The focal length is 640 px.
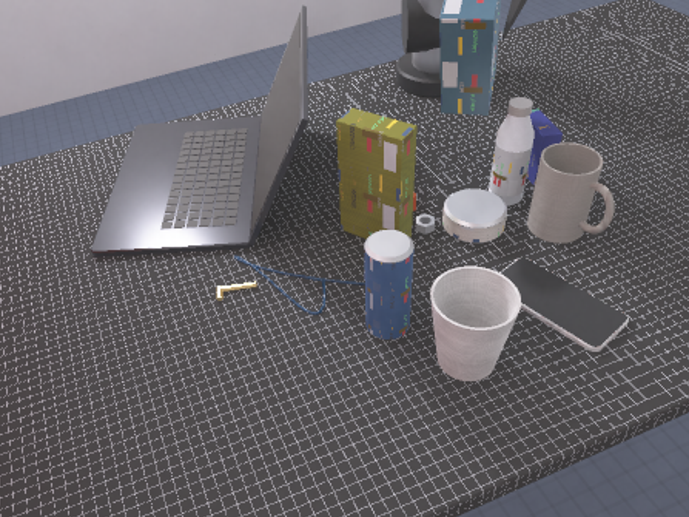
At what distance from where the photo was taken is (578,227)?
0.88 meters

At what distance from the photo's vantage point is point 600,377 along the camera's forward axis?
0.73 metres

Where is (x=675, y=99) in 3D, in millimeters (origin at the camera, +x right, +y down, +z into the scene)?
(564, -272, 1146)

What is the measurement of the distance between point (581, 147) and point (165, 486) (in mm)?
655

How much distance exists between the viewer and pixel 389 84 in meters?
1.23

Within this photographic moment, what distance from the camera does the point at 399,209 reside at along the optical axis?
83.6 centimetres

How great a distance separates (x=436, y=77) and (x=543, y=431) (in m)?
0.70

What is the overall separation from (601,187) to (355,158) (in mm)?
305

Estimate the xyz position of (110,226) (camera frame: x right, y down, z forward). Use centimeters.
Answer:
(-34.9, -4.8, 93.0)

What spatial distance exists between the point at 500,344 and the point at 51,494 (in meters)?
0.49

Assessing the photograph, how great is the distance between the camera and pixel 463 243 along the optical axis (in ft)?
2.94

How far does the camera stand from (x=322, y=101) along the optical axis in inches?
47.12

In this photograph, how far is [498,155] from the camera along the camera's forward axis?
2.980ft

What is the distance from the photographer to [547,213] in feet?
2.84

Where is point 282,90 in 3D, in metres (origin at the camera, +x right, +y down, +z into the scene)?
(-0.094, -0.255, 0.967)

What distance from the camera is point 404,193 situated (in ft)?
2.73

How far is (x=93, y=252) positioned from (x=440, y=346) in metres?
0.51
